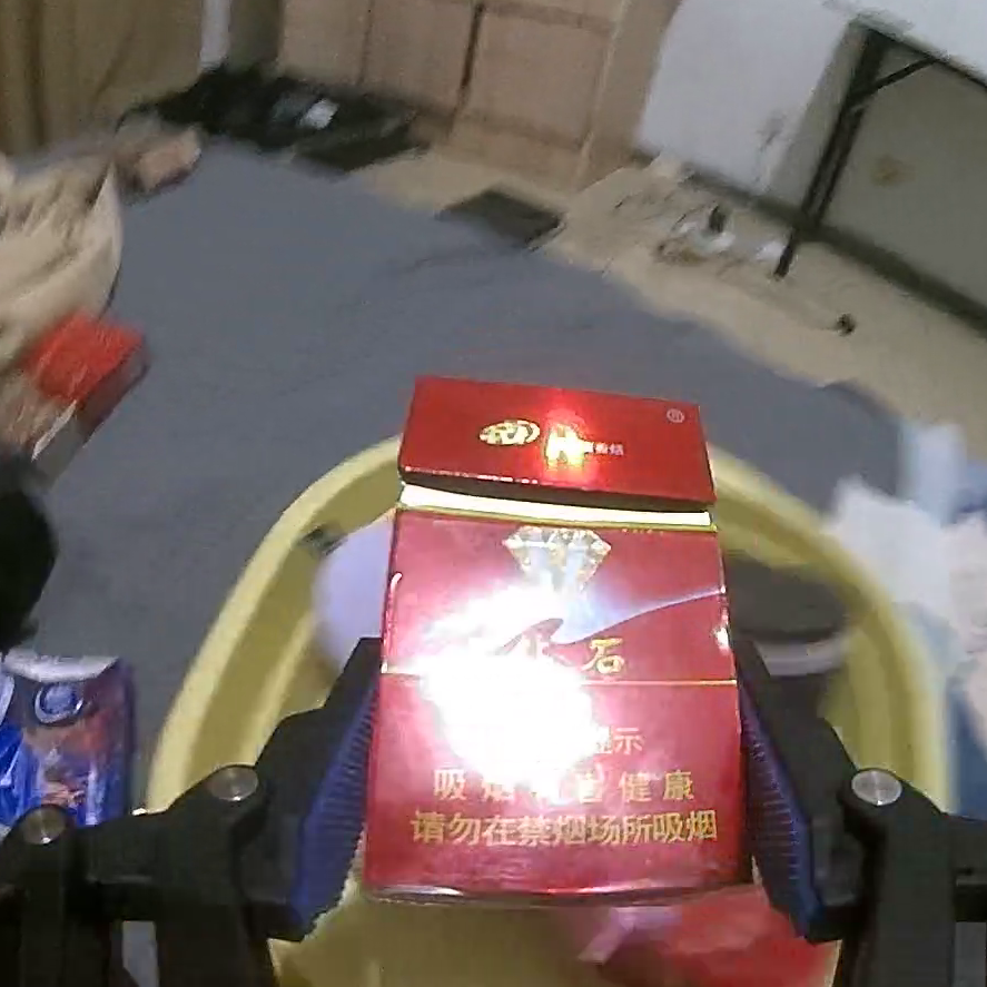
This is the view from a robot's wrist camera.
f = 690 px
[INFO] breadth of the red box @ x=554, y=733: 54 mm
